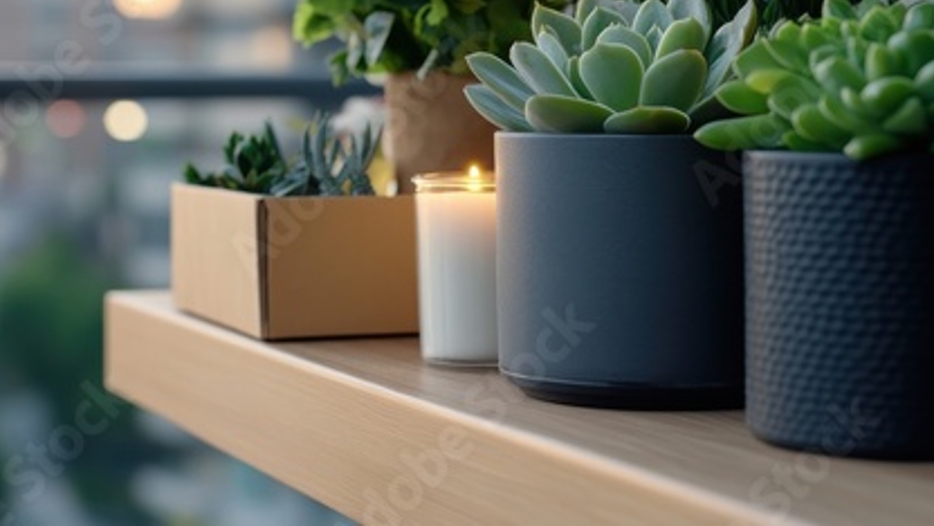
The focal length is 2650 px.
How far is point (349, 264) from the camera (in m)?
1.605
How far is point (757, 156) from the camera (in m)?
1.227
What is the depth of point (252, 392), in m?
1.568
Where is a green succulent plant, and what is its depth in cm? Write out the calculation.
Pixel: (614, 66)
Endpoints: (465, 93), (751, 39)
Apparent size = √((751 - 465)² + (93 - 39)²) = 291 px
True size ≈ 14.4 cm
Depth = focal length · true size / apparent size = 2650 · 14.4 / 291 = 131.1 cm
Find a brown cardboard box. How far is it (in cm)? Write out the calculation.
Pixel: (295, 261)
Endpoints: (171, 248), (414, 275)
Apparent size = √((414 - 171)² + (275 - 248)²) = 244 px
True size ≈ 14.8 cm
Depth = focal length · true size / apparent size = 2650 · 14.8 / 244 = 160.7 cm
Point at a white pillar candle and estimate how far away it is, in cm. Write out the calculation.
Pixel: (456, 268)
Endpoints: (452, 174), (461, 363)
Apparent size = √((461 - 452)² + (363 - 174)²) = 189 px
True size ≈ 10.6 cm
Depth = focal length · true size / apparent size = 2650 · 10.6 / 189 = 148.6 cm
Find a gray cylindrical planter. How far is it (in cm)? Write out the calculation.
Pixel: (620, 270)
Endpoints: (566, 135), (672, 407)
Apparent size = √((672 - 566)² + (407 - 135)²) = 292 px
True size ≈ 14.4 cm
Depth = focal length · true size / apparent size = 2650 · 14.4 / 292 = 130.7 cm
